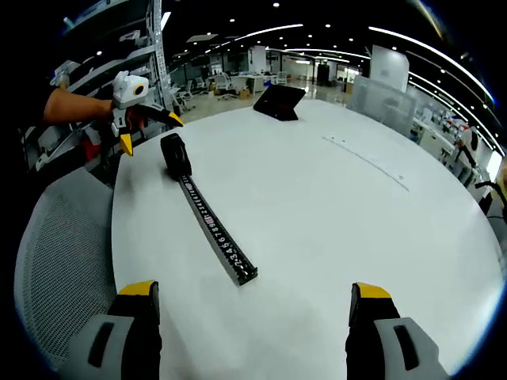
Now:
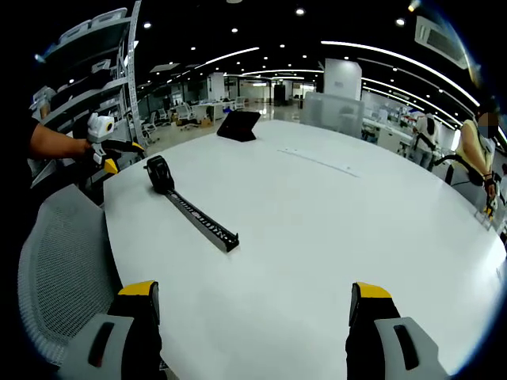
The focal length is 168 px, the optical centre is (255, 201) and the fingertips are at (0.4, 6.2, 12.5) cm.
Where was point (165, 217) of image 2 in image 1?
[177, 205]
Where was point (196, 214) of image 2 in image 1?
[205, 211]
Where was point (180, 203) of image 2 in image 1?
[191, 196]
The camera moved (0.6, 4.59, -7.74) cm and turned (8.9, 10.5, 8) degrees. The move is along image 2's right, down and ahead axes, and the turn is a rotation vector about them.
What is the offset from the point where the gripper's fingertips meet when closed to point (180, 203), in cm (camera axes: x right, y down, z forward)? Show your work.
In image 1: (191, 196)
Lens distortion: small
Corrected for the turn = (191, 196) rotated by (-8.9, -10.5, -8) degrees = (153, 235)
Disparity in y = 235 − 203 = 32 px
Pixels from centre = 235 − 201 = 34 px
Depth = (focal length × move down − pixels from centre × move ahead) ÷ disparity = (168 × 4.59 − 34 × (-7.74)) ÷ 32 = (771.12 − (-263.16)) ÷ 32 = 1034.28 ÷ 32 = 32.3 cm
Right of the camera ≈ -15.4 cm
Down from the camera ≈ 0.4 cm
From the fingertips = (right, down, depth) − fingertips = (-15.4, 0.4, 32.3) − (0.4, 6.2, 12.5) = (-15.8, -5.8, 19.8) cm
Would the fingertips close on that exact spot? no
